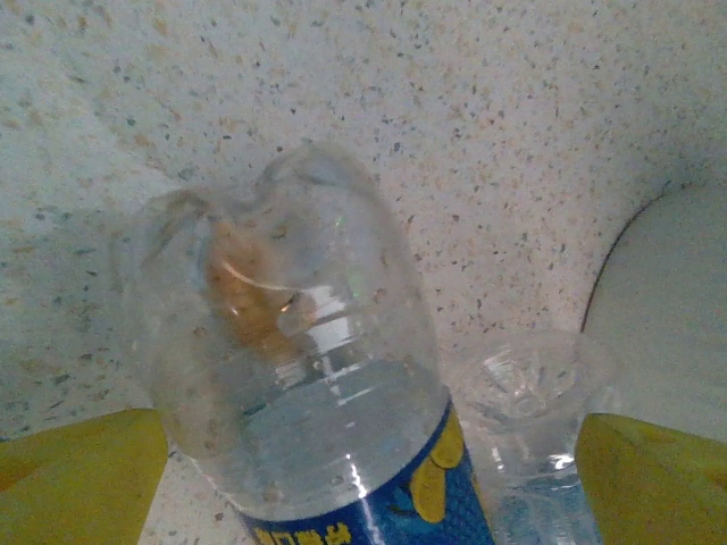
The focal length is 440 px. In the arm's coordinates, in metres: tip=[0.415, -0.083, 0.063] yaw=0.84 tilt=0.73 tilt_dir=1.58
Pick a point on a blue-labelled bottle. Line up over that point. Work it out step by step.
Blue-labelled bottle: at (281, 343)
Where the gripper would land: (369, 434)
Gap right in the image ≈ -0.015 m
Gap up in the image ≈ 0.020 m
Image right, in the arm's axes = (cos(yaw), sin(yaw)) = (cos(0.84), sin(0.84)) = (0.667, 0.745)
Image up, in the arm's axes = (-sin(yaw), cos(yaw)) = (-0.745, 0.667)
Move = gap right × image right + gap up × image up = -0.015 × (0.667, 0.745) + 0.020 × (-0.745, 0.667) = (-0.025, 0.002) m
Target = tip + move = (0.415, -0.083) + (-0.025, 0.002) = (0.390, -0.081) m
Length of the move = √((-0.025)² + 0.002²) = 0.025 m
Lined up before the move (within 0.02 m)? 0.025 ≥ 0.02, so no
